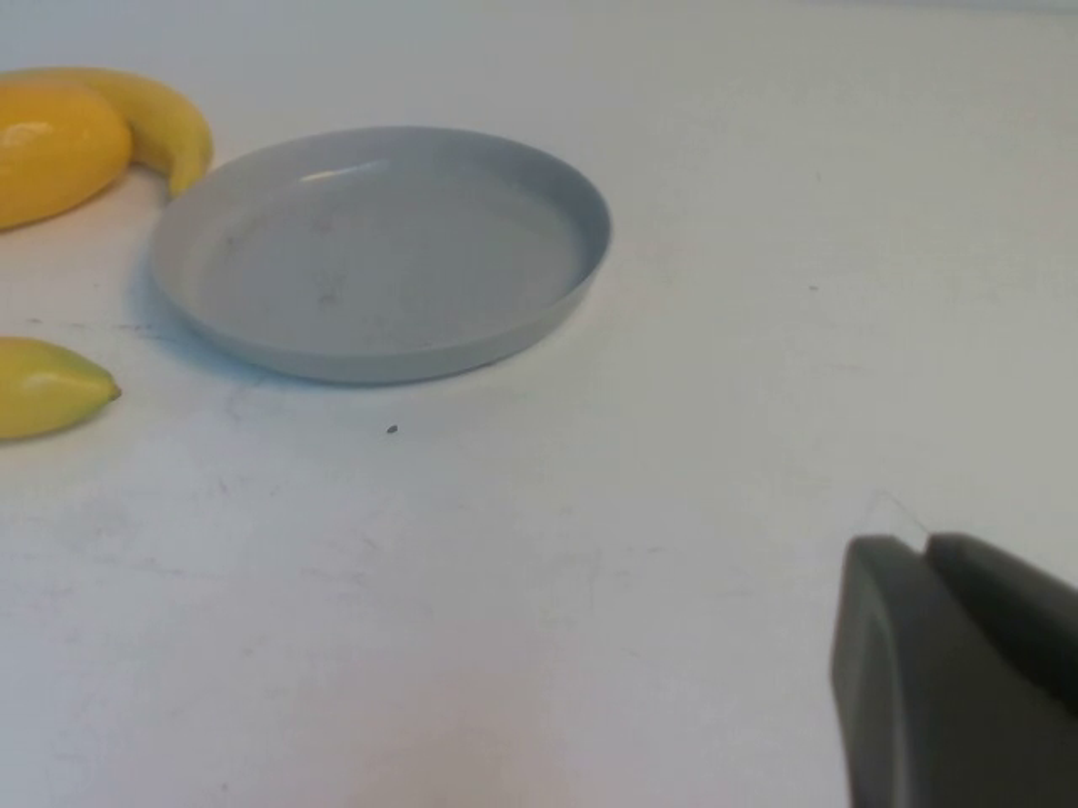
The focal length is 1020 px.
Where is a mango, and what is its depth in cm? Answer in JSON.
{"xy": [51, 150], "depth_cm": 46.0}
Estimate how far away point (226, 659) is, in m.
0.29
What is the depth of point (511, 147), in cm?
51.5
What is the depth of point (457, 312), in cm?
42.7
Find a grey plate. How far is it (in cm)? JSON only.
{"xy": [378, 255], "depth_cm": 46.1}
